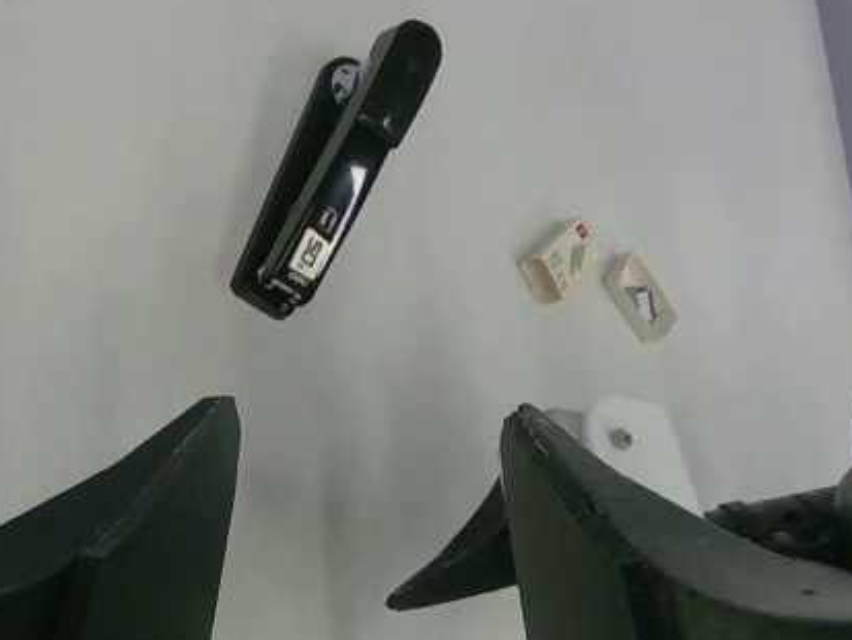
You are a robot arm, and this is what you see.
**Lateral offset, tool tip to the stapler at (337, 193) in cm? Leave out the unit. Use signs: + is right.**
-1.3

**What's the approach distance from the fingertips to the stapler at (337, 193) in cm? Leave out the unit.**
19.2

